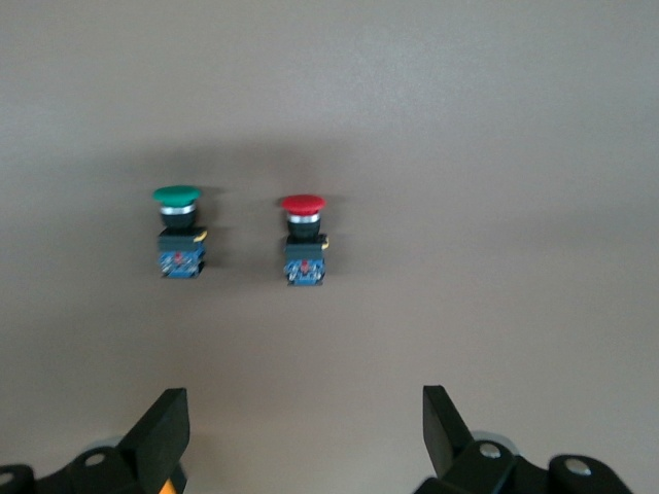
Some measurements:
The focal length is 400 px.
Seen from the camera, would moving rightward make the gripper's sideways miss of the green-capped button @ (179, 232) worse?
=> Yes
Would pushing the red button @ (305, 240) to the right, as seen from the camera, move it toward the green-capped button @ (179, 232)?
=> No
